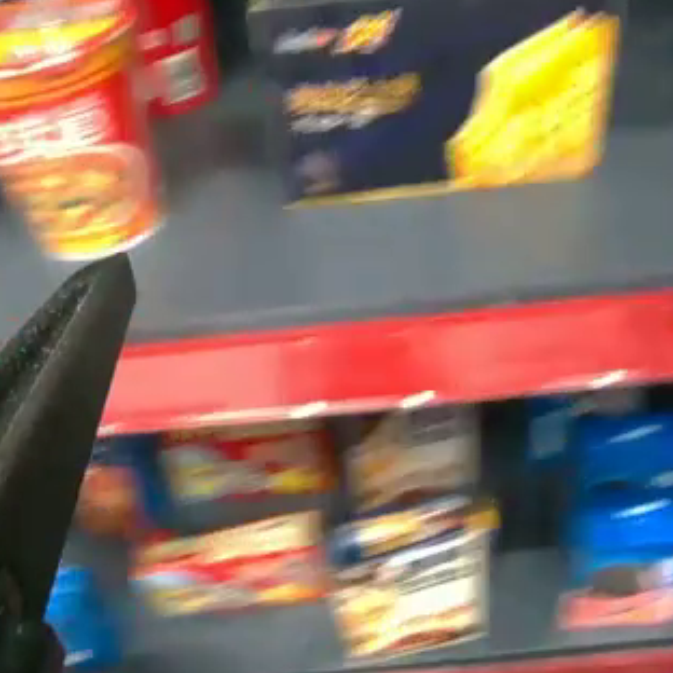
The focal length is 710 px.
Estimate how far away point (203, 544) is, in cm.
59.8
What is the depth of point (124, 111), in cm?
32.0
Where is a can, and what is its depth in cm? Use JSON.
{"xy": [29, 65], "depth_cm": 28.0}
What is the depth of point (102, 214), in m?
0.34
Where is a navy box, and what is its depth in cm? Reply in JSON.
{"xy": [441, 63], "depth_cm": 31.7}
